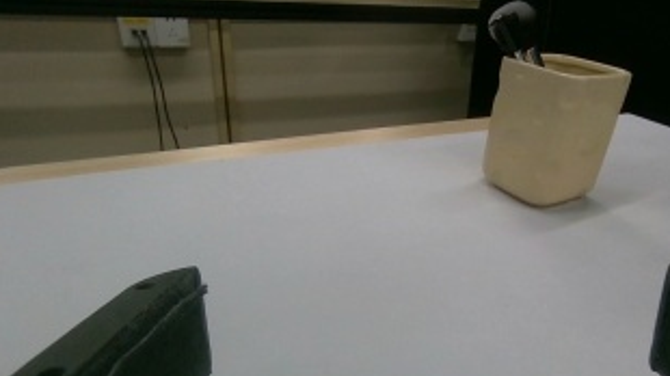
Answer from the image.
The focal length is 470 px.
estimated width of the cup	9.4cm.
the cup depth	35.3cm.
